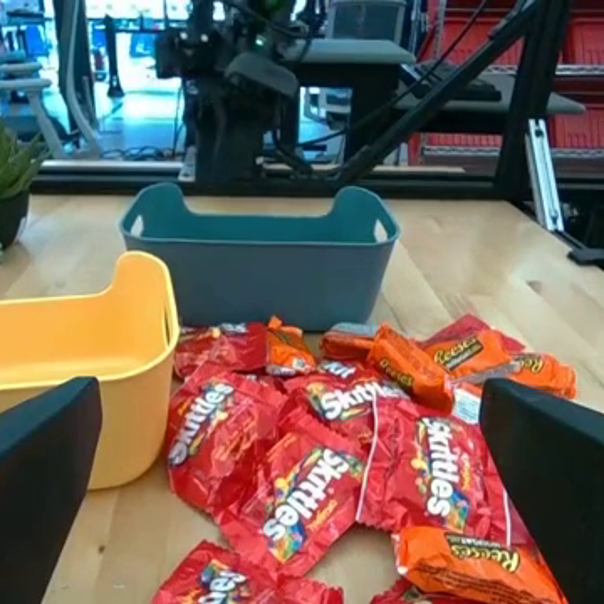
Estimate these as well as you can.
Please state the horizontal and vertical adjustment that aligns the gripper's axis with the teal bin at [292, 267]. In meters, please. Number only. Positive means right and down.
0.02, 0.05
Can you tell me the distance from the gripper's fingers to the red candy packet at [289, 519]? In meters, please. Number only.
0.16
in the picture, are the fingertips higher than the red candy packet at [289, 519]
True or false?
True
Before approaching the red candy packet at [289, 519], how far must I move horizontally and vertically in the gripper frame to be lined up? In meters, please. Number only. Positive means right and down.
0.01, 0.12
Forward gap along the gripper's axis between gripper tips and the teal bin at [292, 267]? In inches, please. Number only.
10
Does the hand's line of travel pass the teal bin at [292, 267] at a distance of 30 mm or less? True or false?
False
